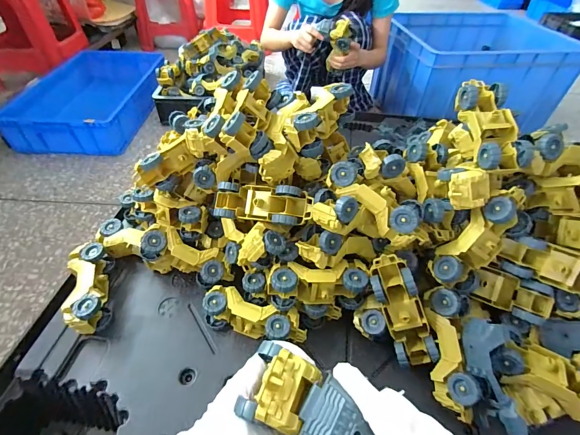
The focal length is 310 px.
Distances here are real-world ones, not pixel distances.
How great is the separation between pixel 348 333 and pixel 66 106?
140.1 centimetres

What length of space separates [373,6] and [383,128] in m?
0.382

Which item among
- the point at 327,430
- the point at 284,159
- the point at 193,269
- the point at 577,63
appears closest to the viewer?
the point at 327,430

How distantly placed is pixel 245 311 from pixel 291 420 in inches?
10.79

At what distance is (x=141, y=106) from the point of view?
1.188 m

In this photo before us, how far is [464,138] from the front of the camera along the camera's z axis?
52.4 centimetres

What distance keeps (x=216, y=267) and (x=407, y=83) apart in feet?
3.123

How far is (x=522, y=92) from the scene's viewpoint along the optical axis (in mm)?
1018

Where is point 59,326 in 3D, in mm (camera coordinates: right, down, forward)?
(-393, 184, 548)

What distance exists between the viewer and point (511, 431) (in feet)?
1.348

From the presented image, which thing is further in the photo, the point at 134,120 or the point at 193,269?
the point at 134,120

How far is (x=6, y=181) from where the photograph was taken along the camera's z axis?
98.4 centimetres

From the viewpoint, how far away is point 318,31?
2.667 ft

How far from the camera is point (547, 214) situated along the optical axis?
51.4 cm

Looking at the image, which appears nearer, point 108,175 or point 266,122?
point 266,122

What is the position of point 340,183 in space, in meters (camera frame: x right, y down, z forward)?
(0.078, -0.054, 0.487)

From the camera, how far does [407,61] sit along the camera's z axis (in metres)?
1.062

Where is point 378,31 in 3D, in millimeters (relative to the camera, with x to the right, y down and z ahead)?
(286, -604, 986)

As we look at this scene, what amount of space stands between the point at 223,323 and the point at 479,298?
42.5cm

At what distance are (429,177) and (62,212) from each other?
96.9 cm

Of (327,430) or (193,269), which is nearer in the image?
(327,430)

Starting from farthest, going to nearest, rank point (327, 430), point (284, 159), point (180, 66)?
point (180, 66) → point (284, 159) → point (327, 430)

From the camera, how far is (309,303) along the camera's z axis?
52.1 centimetres
